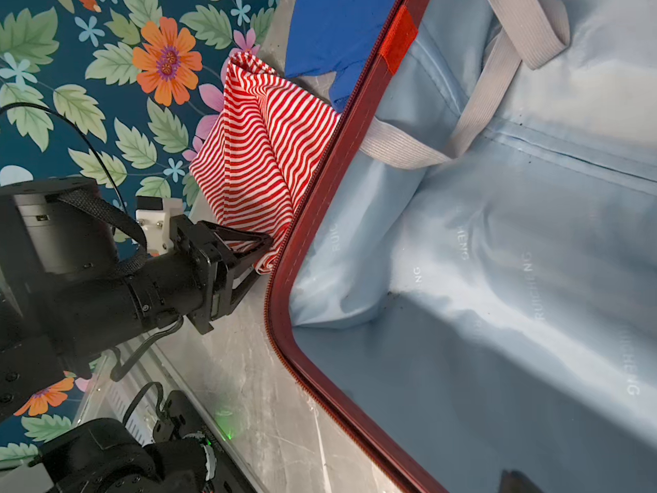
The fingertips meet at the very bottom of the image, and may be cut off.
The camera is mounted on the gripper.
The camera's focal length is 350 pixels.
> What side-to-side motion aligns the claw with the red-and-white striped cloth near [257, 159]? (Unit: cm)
10.4 centimetres to the left.
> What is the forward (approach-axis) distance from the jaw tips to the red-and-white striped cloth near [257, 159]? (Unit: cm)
41.3 centimetres.
